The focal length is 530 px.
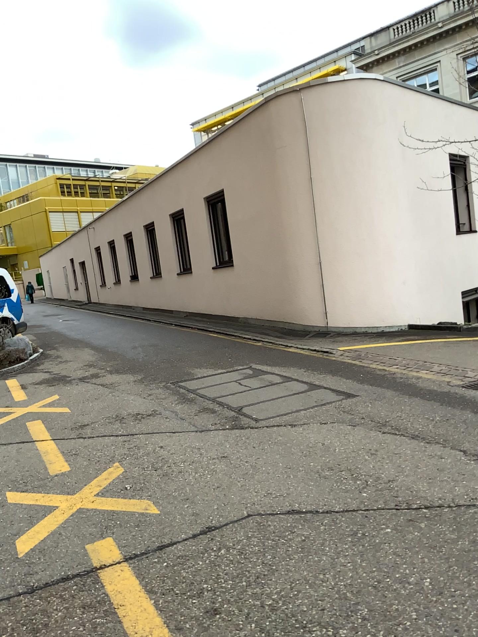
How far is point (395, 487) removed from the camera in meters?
3.18

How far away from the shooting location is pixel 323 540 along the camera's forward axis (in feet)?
8.77

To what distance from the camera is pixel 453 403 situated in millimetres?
4633

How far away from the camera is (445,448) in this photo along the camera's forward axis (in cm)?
369

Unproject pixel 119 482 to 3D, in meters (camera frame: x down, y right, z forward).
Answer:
(1.15, -0.80, 3.56)

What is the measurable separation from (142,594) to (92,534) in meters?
0.72

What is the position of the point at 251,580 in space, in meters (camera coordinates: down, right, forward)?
(1.22, 0.06, 2.40)

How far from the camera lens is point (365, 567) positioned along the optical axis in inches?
95.2

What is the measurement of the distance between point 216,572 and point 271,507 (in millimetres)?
667

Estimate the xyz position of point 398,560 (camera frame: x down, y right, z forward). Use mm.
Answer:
(1152, 744, 2451)

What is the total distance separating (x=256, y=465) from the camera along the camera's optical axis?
3.72 metres

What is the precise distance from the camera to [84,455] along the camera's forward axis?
418cm

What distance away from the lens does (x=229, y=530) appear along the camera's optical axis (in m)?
2.85

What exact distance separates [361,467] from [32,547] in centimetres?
205

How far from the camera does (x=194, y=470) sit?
372cm
